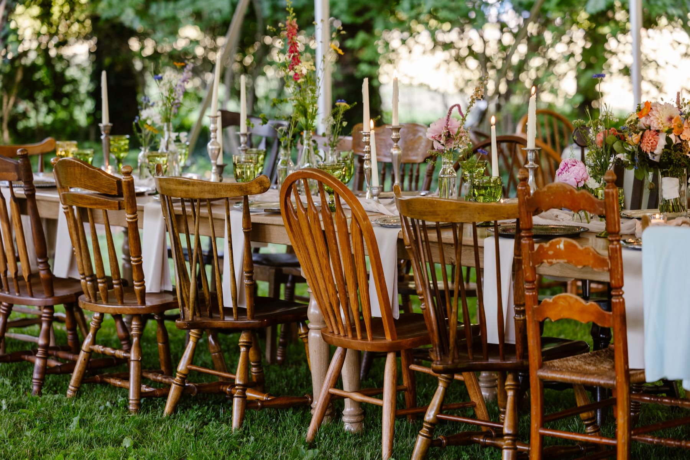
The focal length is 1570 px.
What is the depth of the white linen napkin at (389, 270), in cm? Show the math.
Edges: (381, 227), (380, 316)
Physical span ≈ 25.1 cm
Apparent span = √((381 − 380)² + (316 − 227)²) = 89 px
Depth = focal length × physical span ÷ apparent span = 1570 × 25.1 ÷ 89 = 442.8 cm
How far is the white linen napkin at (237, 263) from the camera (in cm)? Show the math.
Edges: (235, 210), (238, 306)
Physical span ≈ 30.7 cm
Apparent span = √((238 − 235)² + (306 − 210)²) = 96 px
Depth = focal length × physical span ÷ apparent span = 1570 × 30.7 ÷ 96 = 502.1 cm
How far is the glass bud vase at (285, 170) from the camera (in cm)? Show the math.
Edges: (281, 147), (281, 186)
Physical span ≈ 14.9 cm
Apparent span = 186 − 147 = 39 px
Depth = focal length × physical span ÷ apparent span = 1570 × 14.9 ÷ 39 = 599.8 cm
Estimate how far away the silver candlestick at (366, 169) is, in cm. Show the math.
Edges: (366, 131), (369, 198)
Physical span ≈ 24.7 cm
Apparent span = √((369 − 366)² + (198 − 131)²) = 67 px
Depth = focal length × physical span ÷ apparent span = 1570 × 24.7 ÷ 67 = 578.8 cm
